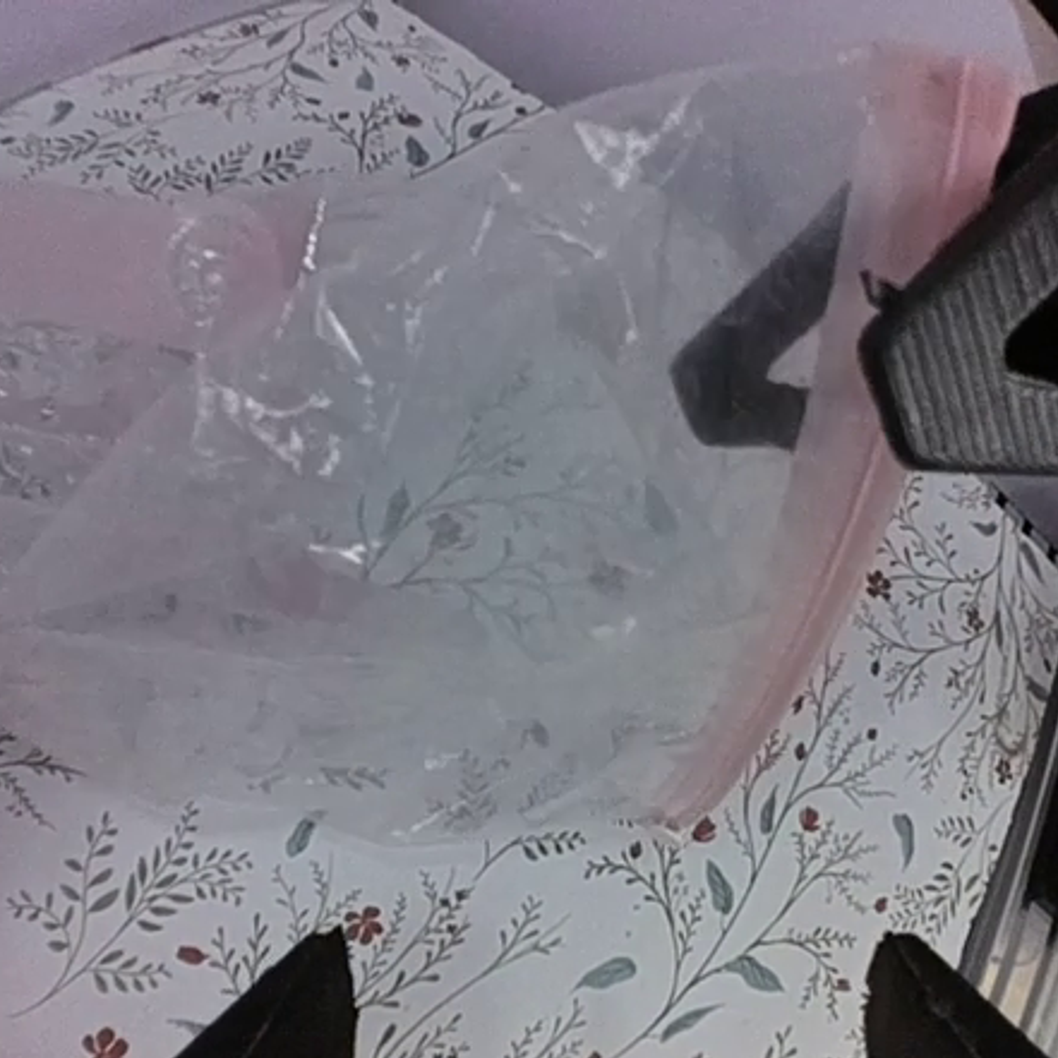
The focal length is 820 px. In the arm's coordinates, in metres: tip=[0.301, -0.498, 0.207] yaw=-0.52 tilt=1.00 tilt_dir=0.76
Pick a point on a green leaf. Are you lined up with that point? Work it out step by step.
Green leaf: at (620, 970)
Spot straight below the gripper: (374, 960)
Offset right in the image ≈ 0.094 m
Offset up in the image ≈ 0.001 m
Image right, in the arm's axes = (cos(yaw), sin(yaw)) = (cos(-0.52), sin(-0.52)) = (0.868, -0.497)
Image up, in the arm's axes = (-sin(yaw), cos(yaw)) = (0.497, 0.868)
Move = offset right × image right + offset up × image up = 0.094 × (0.868, -0.497) + 0.001 × (0.497, 0.868) = (0.082, -0.046) m
Target = tip + move = (0.301, -0.498) + (0.082, -0.046) = (0.383, -0.544) m
Distance to move = √(0.082² + (-0.046)²) = 0.094 m
Lined up (within 0.02 m)? 0.094 ≥ 0.02, so no
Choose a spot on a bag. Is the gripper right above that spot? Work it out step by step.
Bag: at (502, 622)
Spot straight below the gripper: (374, 960)
Offset right in the image ≈ 0.041 m
Offset up in the image ≈ 0.138 m
Image right, in the arm's axes = (cos(yaw), sin(yaw)) = (cos(-0.52), sin(-0.52)) = (0.868, -0.497)
Image up, in the arm's axes = (-sin(yaw), cos(yaw)) = (0.497, 0.868)
Move = offset right × image right + offset up × image up = 0.041 × (0.868, -0.497) + 0.138 × (0.497, 0.868) = (0.104, 0.099) m
Target = tip + move = (0.301, -0.498) + (0.104, 0.099) = (0.405, -0.399) m
Distance to move = √(0.104² + 0.099²) = 0.144 m
Lined up (within 0.02 m)? 0.144 ≥ 0.02, so no
